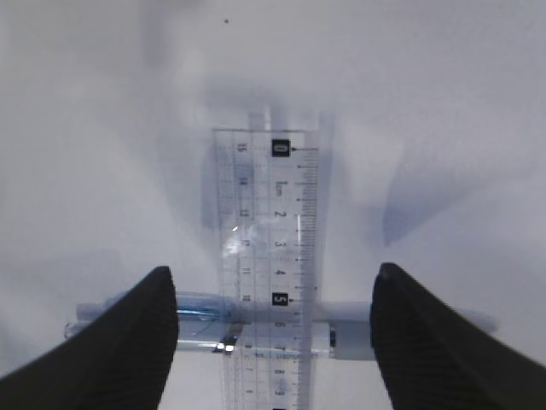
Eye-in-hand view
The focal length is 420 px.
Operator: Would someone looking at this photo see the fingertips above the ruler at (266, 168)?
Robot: no
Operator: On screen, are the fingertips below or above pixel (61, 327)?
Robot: above
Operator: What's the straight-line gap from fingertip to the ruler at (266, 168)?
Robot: roughly 3.2 cm
